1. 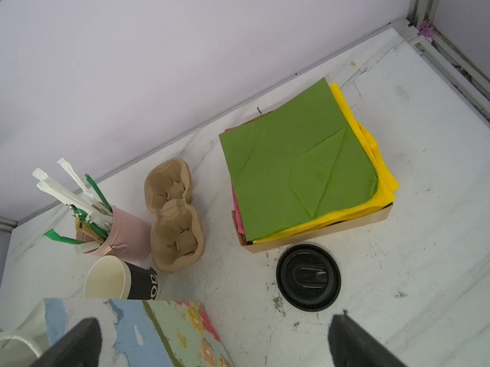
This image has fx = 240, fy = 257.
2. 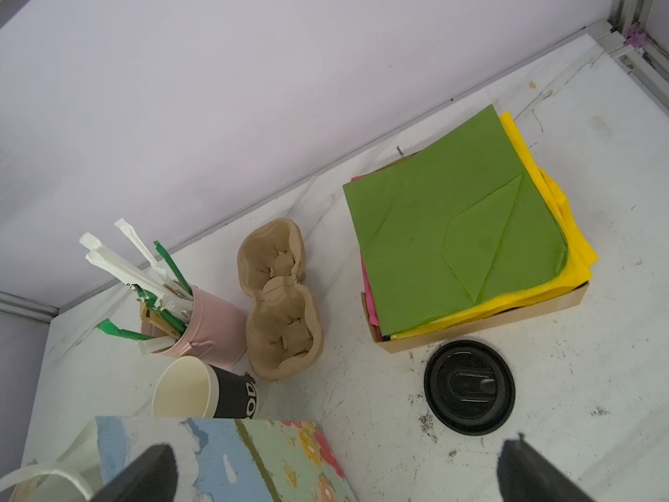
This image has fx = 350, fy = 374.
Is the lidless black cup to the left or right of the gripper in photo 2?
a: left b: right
a

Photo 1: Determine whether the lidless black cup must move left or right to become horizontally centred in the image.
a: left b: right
b

